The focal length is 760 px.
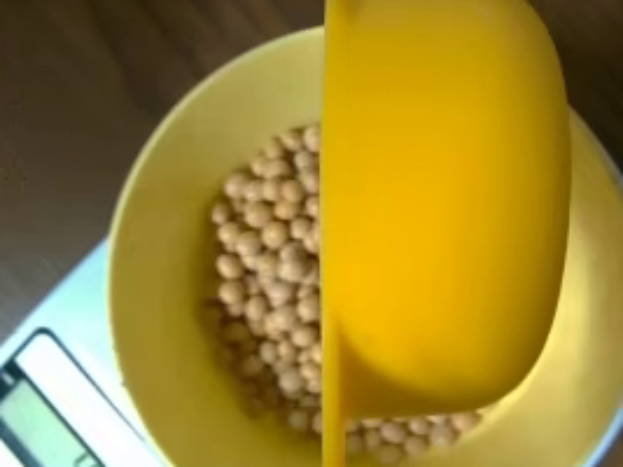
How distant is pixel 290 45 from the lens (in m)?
0.172

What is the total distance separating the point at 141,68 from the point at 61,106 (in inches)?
1.23

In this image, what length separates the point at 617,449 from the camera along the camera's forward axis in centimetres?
23.3

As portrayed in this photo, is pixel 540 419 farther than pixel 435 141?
Yes

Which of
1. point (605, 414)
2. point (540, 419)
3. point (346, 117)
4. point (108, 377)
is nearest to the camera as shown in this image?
point (346, 117)

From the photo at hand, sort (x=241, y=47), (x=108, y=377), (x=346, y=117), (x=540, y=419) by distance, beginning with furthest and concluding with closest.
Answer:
(x=241, y=47), (x=108, y=377), (x=540, y=419), (x=346, y=117)

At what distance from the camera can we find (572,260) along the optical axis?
181 mm

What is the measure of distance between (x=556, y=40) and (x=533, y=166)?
0.160 metres

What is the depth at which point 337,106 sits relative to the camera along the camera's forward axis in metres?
0.096

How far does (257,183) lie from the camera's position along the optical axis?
20.3 cm

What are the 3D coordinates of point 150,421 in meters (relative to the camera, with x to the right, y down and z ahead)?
(-0.037, 0.044, 0.174)

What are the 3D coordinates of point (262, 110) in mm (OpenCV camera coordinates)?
(-12, -30, 191)

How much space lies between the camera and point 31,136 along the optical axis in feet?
0.882

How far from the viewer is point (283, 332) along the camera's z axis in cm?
20.2

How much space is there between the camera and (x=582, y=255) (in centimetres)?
17.7

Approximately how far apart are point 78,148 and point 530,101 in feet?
0.650

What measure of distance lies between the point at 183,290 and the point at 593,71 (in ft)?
0.475

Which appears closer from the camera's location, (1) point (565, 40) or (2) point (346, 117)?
(2) point (346, 117)

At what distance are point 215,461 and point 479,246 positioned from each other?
0.356 feet

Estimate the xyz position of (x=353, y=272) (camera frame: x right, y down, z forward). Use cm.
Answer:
(0.5, 0.5, 9.5)

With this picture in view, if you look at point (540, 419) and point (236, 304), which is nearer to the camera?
point (540, 419)

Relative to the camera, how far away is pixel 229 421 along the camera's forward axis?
194 millimetres

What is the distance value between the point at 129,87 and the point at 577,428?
0.599 ft
